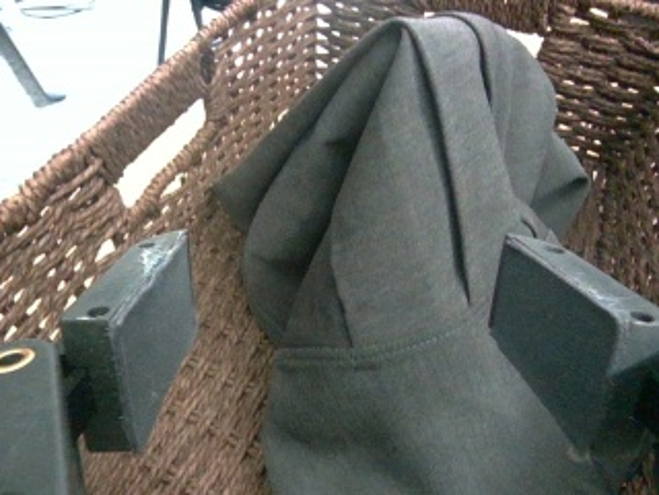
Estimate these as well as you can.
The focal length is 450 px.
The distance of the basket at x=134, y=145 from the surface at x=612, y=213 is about 30.9cm.
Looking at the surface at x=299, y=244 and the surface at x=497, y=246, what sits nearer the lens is the surface at x=497, y=246.
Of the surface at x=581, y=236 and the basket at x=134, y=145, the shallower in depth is the basket at x=134, y=145.
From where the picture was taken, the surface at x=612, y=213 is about 31.9cm away.
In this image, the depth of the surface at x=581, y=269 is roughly 8.5cm.
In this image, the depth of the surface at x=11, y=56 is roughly 131.0cm.
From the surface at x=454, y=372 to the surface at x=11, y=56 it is 166.4cm.
